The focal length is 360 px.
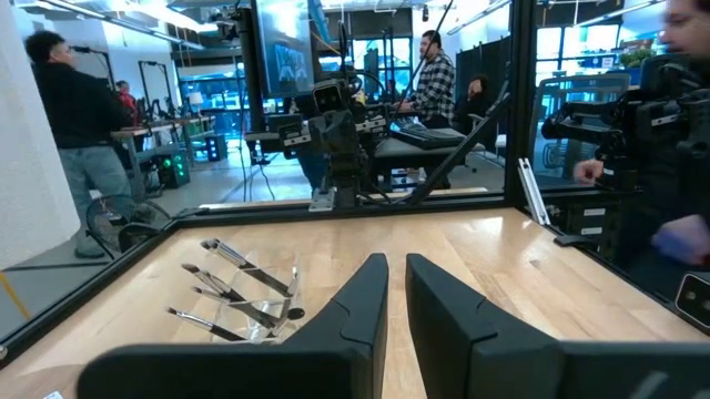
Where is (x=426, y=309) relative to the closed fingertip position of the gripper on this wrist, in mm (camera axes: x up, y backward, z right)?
(-5, 28, 5)

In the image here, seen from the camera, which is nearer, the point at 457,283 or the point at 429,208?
the point at 457,283

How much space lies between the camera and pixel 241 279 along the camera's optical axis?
1.753 ft

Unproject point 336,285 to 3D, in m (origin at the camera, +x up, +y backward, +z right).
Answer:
(-0.115, -0.503, -0.030)

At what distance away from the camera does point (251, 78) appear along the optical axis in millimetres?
1172

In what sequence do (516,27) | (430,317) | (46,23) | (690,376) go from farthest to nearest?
(46,23), (516,27), (430,317), (690,376)

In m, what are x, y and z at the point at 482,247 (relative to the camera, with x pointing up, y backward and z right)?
(-0.073, -0.588, 0.203)

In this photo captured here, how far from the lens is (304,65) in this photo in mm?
1426

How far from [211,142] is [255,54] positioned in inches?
165.21

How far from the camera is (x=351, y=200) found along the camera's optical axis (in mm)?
778

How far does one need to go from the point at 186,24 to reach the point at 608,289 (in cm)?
558.2

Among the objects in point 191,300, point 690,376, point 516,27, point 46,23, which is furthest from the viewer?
point 46,23

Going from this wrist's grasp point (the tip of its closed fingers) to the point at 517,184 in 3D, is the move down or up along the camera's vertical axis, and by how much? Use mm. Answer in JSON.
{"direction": "up", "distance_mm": 59}

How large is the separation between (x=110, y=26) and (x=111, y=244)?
11.704ft

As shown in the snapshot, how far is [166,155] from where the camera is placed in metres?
4.62

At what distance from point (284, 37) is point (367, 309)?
1345mm

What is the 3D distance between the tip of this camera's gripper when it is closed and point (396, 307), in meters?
0.35

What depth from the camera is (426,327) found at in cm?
8.2

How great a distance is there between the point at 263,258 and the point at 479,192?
1.674ft

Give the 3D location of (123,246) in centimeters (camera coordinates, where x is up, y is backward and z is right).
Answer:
(-8.5, -69.6, -45.7)

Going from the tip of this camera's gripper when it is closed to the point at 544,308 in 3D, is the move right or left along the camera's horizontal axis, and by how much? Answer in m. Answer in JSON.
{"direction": "right", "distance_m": 0.207}

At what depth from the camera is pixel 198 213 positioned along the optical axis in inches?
31.92

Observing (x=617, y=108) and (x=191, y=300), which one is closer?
(x=191, y=300)

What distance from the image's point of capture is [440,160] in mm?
1157

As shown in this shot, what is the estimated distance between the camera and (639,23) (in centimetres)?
400.2

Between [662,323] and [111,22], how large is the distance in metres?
5.87

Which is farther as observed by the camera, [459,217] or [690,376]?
[459,217]
